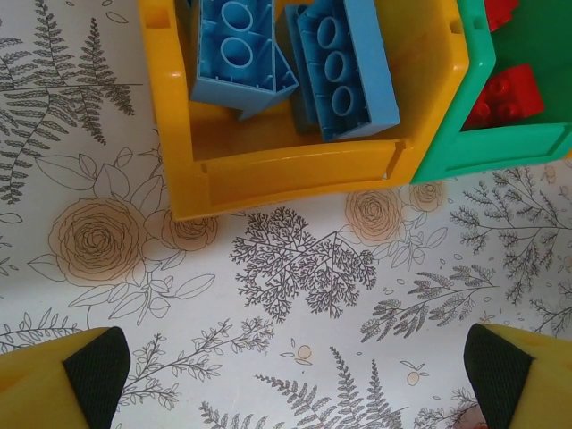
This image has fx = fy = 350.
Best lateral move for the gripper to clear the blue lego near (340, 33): left.
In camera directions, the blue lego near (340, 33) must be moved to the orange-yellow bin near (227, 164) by 4.7cm left, 6.0cm down and 1.6cm back.
